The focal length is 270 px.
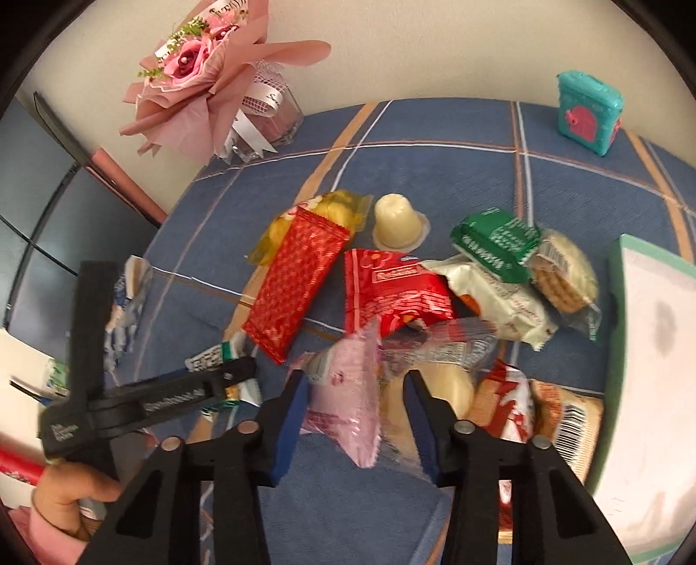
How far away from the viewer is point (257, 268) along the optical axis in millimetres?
263

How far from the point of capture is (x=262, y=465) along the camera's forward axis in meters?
0.063

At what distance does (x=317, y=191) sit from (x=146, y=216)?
133.0cm

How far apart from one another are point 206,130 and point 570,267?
424 mm

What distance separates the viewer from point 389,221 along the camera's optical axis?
19.4 cm

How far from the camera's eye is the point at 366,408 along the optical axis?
4.22 inches

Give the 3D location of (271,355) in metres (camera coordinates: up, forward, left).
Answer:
(-0.040, 0.208, 0.066)

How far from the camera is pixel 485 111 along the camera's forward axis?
25.2 centimetres

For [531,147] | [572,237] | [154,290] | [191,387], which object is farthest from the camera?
[154,290]

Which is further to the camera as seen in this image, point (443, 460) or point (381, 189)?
point (381, 189)

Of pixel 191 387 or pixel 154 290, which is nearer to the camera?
pixel 191 387

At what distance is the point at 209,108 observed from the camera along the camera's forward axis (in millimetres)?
251

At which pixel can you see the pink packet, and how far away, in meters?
[343, 404], 0.109 meters

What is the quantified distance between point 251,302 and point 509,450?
0.783ft

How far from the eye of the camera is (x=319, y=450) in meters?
0.168

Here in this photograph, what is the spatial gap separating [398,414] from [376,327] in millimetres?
44

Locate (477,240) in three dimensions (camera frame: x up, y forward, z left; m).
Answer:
(0.038, 0.138, -0.072)

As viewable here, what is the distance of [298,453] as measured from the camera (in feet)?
0.566
